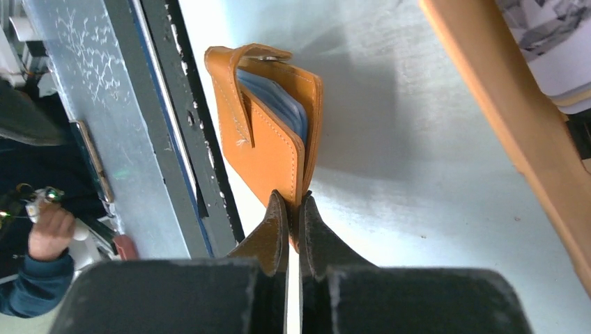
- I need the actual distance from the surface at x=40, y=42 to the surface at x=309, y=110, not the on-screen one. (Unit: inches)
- 26.9 in.
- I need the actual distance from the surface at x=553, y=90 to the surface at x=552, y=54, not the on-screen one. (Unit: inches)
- 0.4 in.
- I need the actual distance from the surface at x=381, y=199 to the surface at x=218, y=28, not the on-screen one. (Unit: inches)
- 6.0 in.
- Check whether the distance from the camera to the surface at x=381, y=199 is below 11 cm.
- No.
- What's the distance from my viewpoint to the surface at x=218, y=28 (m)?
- 0.198 m.
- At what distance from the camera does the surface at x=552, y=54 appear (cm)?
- 8.0 cm.
